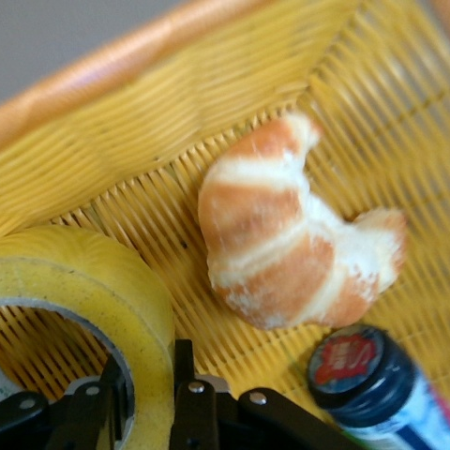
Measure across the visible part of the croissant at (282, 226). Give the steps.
True size ≈ 8.9 cm
Edges: (217, 159), (365, 311)
Apparent size = √((365 − 217)² + (311 − 159)²) = 212 px
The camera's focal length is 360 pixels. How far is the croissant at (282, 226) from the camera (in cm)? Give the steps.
Depth = focal length × true size / apparent size = 360 × 8.9 / 212 = 15.1 cm
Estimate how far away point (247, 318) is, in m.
0.154
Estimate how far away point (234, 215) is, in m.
0.146
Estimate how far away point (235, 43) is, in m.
0.122
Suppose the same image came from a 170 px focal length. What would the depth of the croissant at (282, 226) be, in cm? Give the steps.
Depth = focal length × true size / apparent size = 170 × 8.9 / 212 = 7.1 cm
